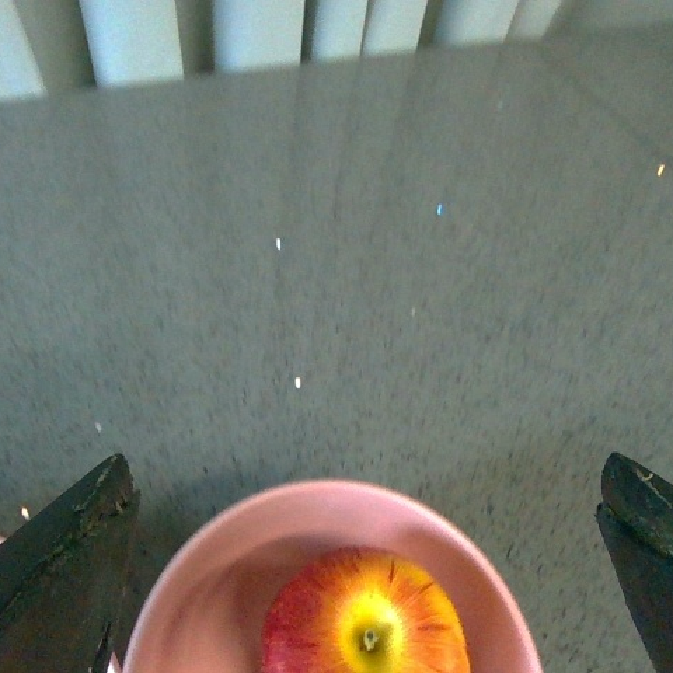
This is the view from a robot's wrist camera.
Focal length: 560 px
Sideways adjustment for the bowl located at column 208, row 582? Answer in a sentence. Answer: Laterally, the bowl located at column 208, row 582 lies away from the gripper tips by 1.7 inches to the left.
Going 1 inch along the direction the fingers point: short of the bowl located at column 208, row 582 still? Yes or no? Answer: Yes
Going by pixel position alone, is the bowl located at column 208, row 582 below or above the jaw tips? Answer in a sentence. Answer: The bowl located at column 208, row 582 appears below the jaw tips in the image.
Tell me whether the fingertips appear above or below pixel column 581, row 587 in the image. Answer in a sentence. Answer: In the image, the fingertips are above pixel column 581, row 587.
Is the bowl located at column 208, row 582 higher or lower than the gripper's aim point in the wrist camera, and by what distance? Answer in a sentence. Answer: The vertical component of the bowl located at column 208, row 582's offset from the gripper axis, in the wrist image, is 4.1 inches down.
